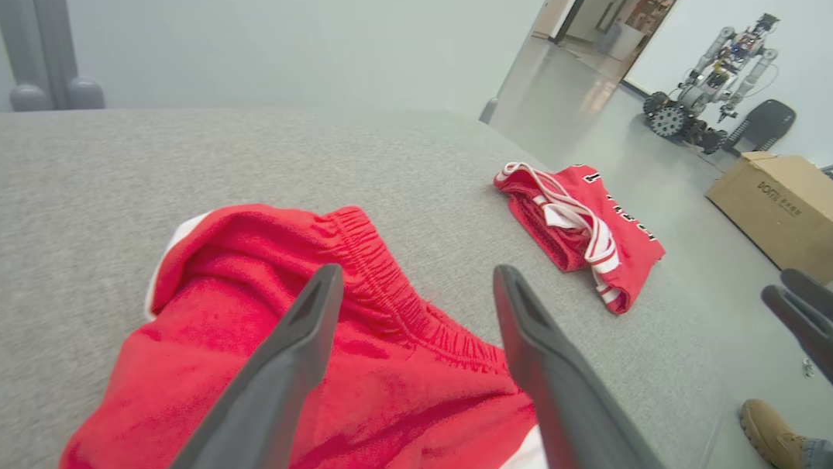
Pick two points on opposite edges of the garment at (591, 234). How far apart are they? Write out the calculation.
Physical span ≈ 15.4 cm
Edges: (531, 167), (639, 289)
Span in the image = √((639 - 531)² + (289 - 167)²) = 163 px
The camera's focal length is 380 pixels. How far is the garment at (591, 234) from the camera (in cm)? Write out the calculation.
Depth = focal length × physical span / span in the image = 380 × 15.4 / 163 = 35.9 cm
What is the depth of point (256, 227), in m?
0.16
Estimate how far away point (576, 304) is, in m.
0.31
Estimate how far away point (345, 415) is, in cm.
13.4
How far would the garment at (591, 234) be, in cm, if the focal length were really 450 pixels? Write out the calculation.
Depth = focal length × physical span / span in the image = 450 × 15.4 / 163 = 42.5 cm
